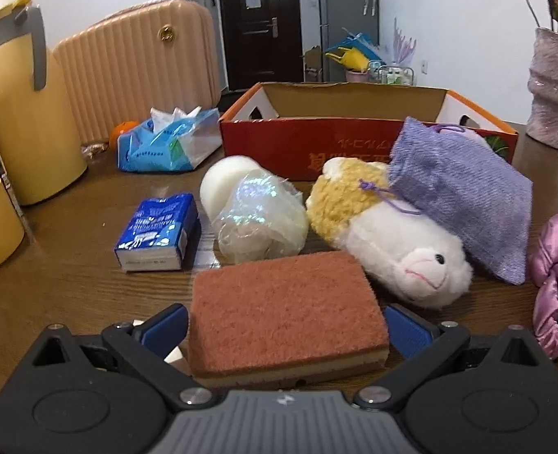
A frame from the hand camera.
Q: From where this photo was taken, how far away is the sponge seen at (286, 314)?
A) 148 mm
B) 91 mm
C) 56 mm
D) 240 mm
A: A
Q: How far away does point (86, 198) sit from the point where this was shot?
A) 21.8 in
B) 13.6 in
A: B
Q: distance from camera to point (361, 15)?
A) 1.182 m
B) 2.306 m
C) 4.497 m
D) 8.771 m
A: B
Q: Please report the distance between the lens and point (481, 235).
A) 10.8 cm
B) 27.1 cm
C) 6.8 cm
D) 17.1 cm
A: D
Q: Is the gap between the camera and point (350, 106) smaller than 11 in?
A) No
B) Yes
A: A
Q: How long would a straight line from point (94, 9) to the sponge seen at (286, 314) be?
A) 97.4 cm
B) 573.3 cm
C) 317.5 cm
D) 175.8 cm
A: C
